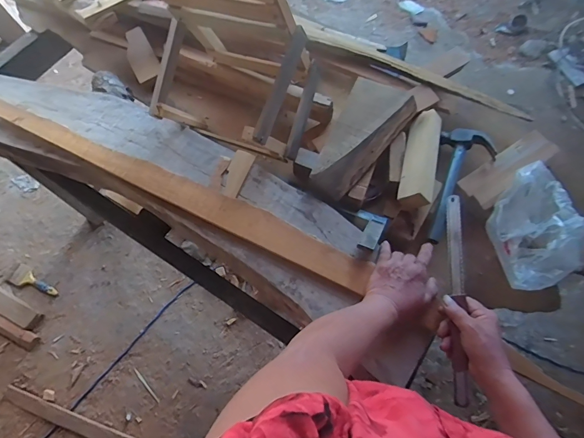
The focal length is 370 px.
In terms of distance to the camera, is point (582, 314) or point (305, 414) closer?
point (305, 414)

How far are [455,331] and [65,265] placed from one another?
1.379 meters

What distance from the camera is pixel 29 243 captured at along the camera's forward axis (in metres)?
1.452

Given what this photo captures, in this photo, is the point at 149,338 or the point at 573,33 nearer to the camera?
the point at 149,338

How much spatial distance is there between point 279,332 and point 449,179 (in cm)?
41.3

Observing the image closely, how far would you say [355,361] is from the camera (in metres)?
0.386

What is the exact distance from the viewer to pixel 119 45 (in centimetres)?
84.5

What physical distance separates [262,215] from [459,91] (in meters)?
0.477

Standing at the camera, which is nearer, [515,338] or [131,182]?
[131,182]

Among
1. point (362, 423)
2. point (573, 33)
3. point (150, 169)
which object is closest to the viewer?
point (362, 423)

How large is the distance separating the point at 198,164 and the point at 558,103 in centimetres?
183.9

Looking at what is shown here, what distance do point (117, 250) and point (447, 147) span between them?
3.985 ft

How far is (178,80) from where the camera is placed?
80.9 centimetres

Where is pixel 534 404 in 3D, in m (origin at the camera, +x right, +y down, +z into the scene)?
(0.291, 0.223, 0.450)

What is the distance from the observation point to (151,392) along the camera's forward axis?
124.7 cm

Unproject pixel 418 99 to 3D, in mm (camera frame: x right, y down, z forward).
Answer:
(256, -241, 756)

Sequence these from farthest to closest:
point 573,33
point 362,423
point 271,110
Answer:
point 573,33
point 271,110
point 362,423

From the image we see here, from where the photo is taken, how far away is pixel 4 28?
1818 millimetres

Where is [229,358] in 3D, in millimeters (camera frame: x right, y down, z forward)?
(-216, 481, 1290)

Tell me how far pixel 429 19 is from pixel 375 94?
157.8cm

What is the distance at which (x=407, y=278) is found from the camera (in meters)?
0.554

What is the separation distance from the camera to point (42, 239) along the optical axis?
145.2 centimetres

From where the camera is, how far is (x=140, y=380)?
49.56 inches
